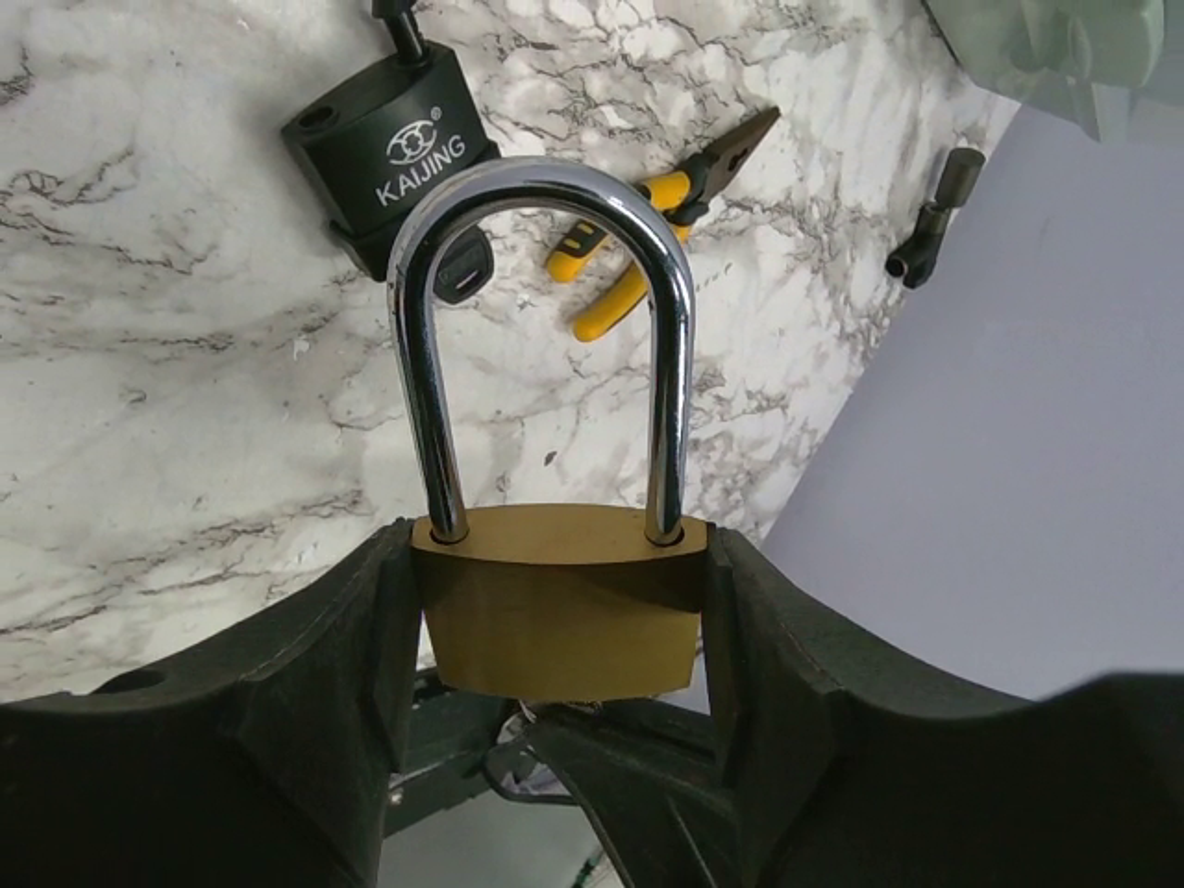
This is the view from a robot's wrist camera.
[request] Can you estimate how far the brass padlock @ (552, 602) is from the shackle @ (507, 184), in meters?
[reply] I'd say 0.071 m.
